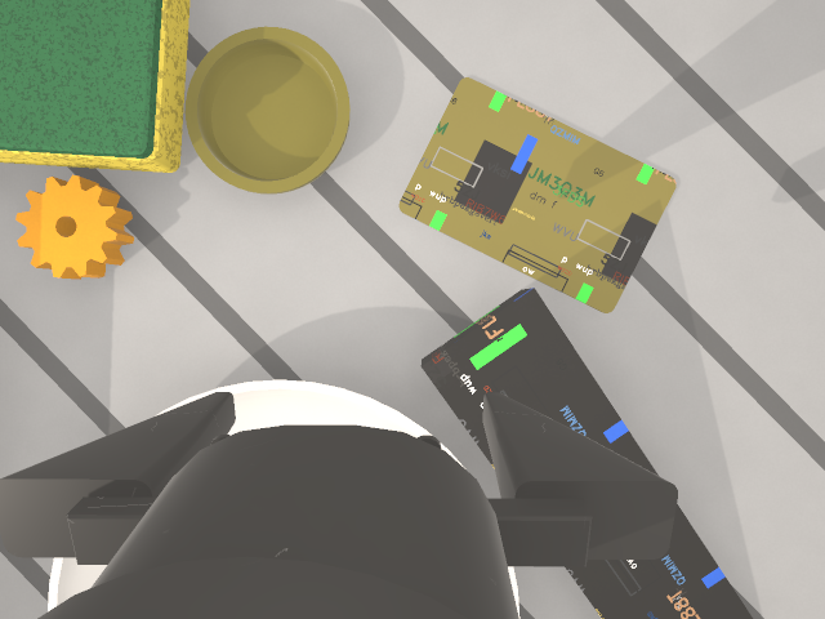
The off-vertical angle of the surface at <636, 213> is 90 deg.
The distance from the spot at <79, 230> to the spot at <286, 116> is 8.2 centimetres.
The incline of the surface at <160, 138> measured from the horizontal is 88 deg.
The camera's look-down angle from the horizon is 88 deg.
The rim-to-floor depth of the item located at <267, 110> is 0.7 centimetres.
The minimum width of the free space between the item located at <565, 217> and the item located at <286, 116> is 2.6 centimetres.
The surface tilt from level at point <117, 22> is 0 deg.
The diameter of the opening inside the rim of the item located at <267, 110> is 4.9 centimetres.
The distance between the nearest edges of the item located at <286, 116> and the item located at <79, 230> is 3.4 centimetres.
